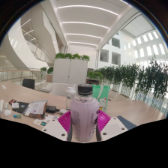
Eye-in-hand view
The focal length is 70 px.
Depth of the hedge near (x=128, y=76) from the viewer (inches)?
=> approximately 96.7 inches
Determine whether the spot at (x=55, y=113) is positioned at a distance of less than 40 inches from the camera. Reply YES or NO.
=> YES
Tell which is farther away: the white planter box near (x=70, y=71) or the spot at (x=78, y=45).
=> the spot at (x=78, y=45)
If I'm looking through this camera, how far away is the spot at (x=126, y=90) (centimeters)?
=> approximately 266.9 centimeters
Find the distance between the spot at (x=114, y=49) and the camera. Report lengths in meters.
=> approximately 5.696 meters
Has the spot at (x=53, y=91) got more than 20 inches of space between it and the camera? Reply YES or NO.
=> YES
